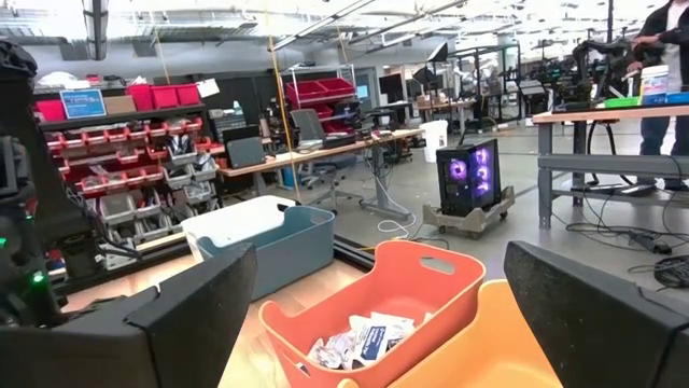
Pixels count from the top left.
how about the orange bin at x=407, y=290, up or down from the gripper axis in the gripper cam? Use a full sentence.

To aim directly at the orange bin at x=407, y=290, the end effector must shift, in its own camera frame, down.

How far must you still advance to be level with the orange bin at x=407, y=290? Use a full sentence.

Along the gripper's pointing direction, the orange bin at x=407, y=290 lies ahead of the fingertips by 10.8 in.

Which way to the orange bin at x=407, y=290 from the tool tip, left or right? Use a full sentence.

To line up with the orange bin at x=407, y=290, the gripper must shift right.

